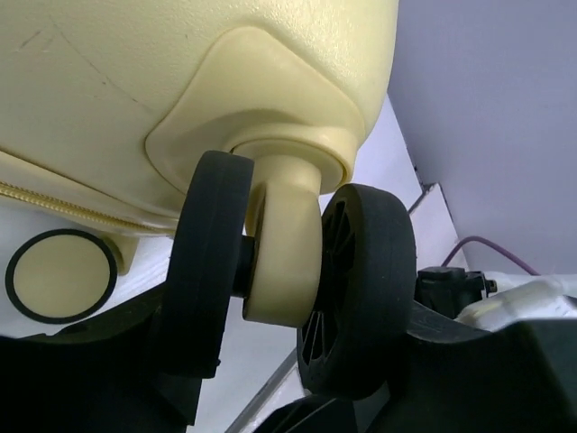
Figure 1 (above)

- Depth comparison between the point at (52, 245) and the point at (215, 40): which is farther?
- The point at (52, 245).
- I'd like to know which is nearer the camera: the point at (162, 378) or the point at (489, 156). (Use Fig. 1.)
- The point at (162, 378).
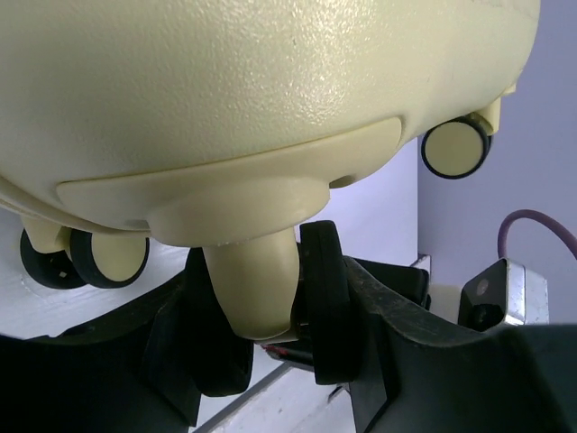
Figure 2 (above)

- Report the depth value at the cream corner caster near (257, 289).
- Approximately 101 millimetres.
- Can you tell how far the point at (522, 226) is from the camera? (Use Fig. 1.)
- Approximately 622 millimetres.
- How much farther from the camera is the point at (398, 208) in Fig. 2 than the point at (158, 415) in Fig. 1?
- 588 millimetres.
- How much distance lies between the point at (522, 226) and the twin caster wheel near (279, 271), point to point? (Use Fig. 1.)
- Approximately 679 millimetres.
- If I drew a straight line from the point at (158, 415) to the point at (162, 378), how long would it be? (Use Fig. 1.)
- Approximately 10 millimetres.
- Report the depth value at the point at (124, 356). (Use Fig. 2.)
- Approximately 67 millimetres.
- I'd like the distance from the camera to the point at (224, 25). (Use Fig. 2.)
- Approximately 59 millimetres.
